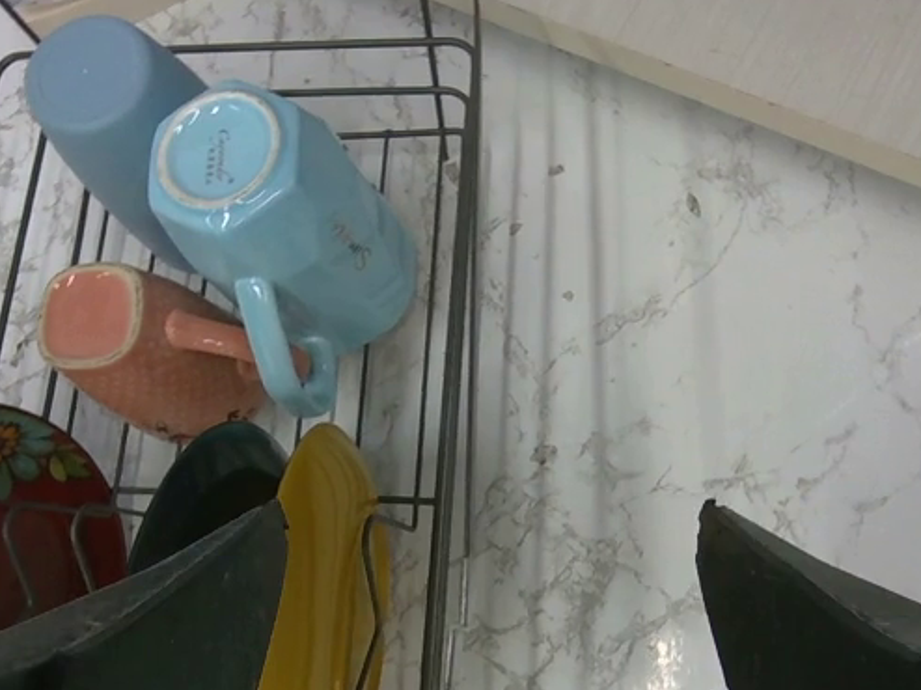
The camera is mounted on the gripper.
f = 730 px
The dish rack at column 409, row 124 lies, in relation to the light-blue cup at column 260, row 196, on the right side of it in the image.
toward the light-blue cup, the camera-relative depth direction for the dish rack at column 409, row 124: closer
